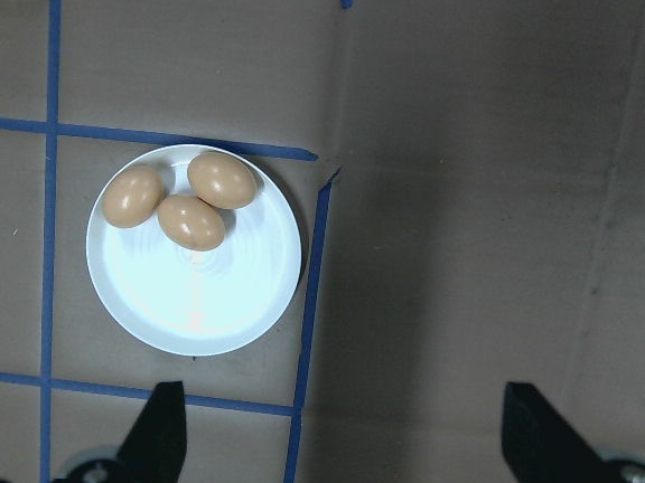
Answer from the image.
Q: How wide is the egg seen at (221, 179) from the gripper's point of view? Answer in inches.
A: 2.0
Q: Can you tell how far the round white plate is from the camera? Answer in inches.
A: 18.0
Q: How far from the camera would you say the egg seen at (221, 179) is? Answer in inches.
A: 15.9
